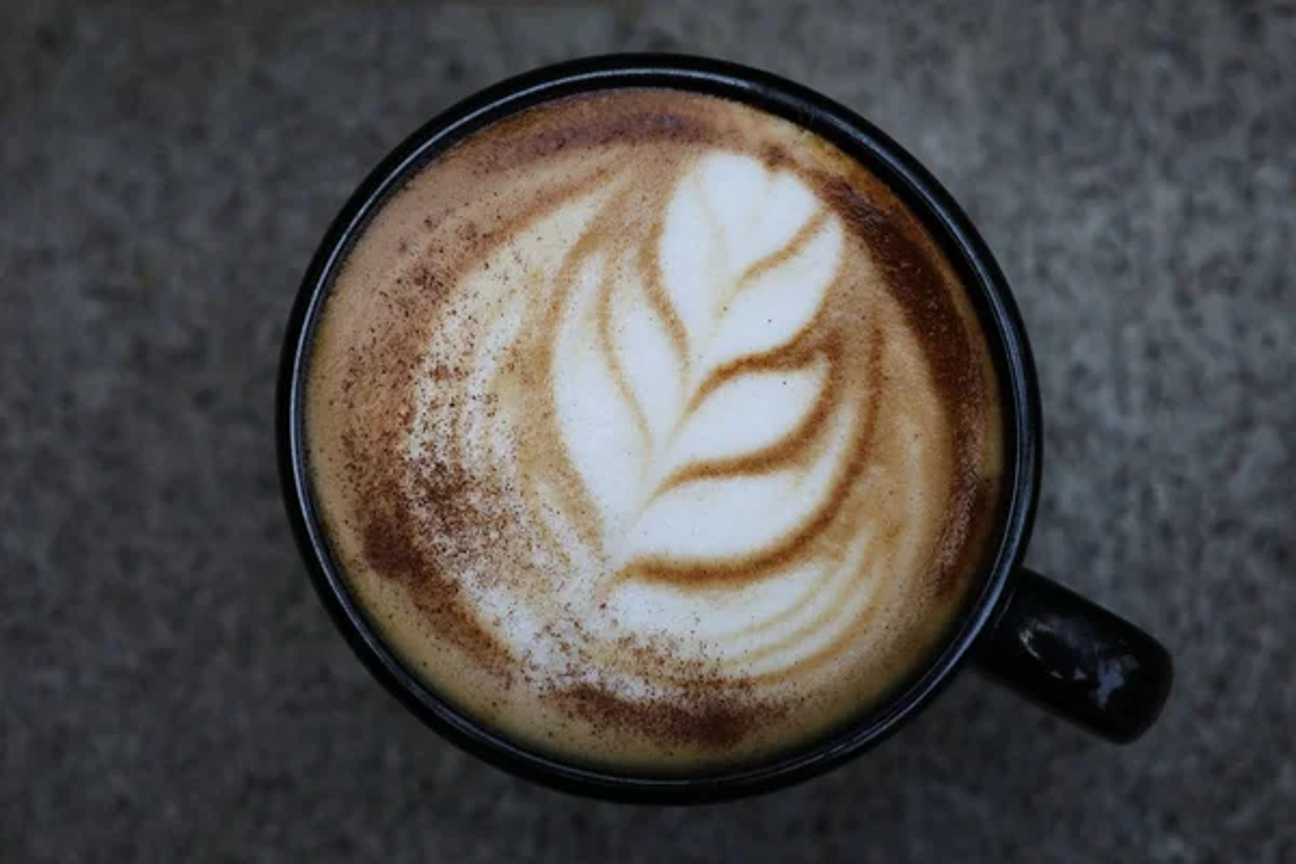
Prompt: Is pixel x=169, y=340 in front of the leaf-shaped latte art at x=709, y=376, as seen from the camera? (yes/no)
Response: no

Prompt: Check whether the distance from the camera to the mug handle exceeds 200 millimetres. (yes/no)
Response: yes

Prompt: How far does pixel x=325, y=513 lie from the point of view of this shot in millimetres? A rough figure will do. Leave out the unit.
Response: 255

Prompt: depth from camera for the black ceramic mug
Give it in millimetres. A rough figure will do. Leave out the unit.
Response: 254

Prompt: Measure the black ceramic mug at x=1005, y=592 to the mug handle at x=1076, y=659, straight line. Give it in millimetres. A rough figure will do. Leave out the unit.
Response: 14

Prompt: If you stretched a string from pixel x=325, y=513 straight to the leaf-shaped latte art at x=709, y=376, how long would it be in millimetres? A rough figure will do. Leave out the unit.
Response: 51

